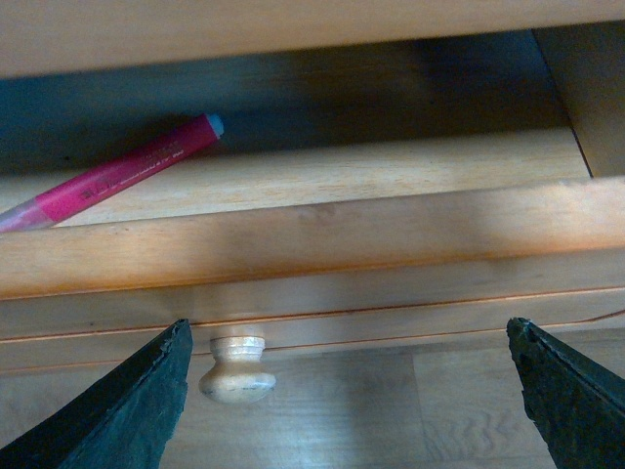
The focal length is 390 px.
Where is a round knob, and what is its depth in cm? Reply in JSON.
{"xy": [238, 369], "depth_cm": 11.1}
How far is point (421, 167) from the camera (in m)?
0.194
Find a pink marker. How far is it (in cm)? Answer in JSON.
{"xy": [117, 176], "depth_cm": 19.0}
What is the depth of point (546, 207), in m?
0.075
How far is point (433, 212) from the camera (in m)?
0.073
